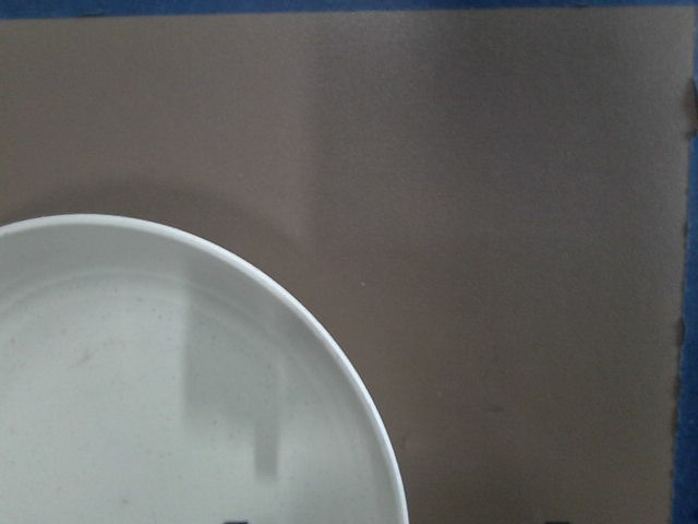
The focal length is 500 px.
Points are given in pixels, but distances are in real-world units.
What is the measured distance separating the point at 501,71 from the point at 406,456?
0.14m

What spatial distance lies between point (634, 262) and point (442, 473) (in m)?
0.10

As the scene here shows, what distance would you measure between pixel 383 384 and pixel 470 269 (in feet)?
0.16

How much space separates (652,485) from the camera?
0.17 m

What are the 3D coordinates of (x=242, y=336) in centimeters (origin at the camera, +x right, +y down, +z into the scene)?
(-3.8, 2.7, 17.6)

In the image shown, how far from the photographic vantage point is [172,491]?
0.600ft

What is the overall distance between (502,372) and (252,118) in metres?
0.12

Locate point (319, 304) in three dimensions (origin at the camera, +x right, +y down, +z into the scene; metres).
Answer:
(-0.011, 0.015, 0.177)

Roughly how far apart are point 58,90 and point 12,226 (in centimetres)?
5.8

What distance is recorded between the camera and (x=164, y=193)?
181 mm

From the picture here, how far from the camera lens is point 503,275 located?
169 millimetres

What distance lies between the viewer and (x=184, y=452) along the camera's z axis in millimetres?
182

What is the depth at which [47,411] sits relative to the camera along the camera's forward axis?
0.599ft

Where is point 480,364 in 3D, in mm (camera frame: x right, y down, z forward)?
(44, 35, 172)

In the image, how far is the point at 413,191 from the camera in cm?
17.1

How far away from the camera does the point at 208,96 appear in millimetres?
178

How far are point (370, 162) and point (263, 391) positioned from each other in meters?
0.09

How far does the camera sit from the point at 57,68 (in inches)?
7.22
